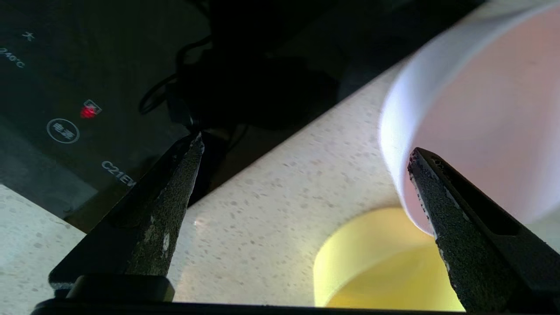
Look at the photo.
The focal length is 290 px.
Query: Need to know the nearer one: the spot at pixel (121, 85) or the spot at pixel (40, 223).
Result: spot at pixel (121, 85)
Query: i need the depth for the spot at pixel (536, 33)
Report lengths in cm.
Result: 14.8
Query: Find the distance between the spot at pixel (512, 286) and the spot at pixel (536, 33). Report lengths in cm.
Result: 14.8
Query: Looking at this photo, what's the depth of the spot at pixel (131, 92)? Report lengths in cm.
Result: 12.7
